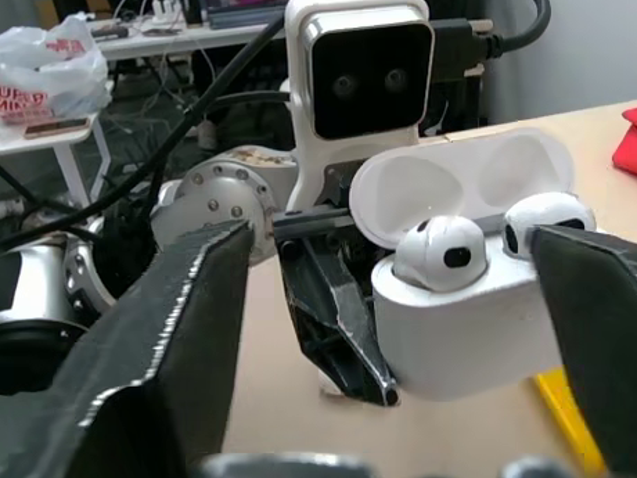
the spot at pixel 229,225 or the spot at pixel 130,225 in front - The spot at pixel 229,225.
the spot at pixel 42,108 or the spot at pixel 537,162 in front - The spot at pixel 537,162.
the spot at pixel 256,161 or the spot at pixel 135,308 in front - The spot at pixel 135,308.
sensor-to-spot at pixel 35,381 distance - 12.4 in.
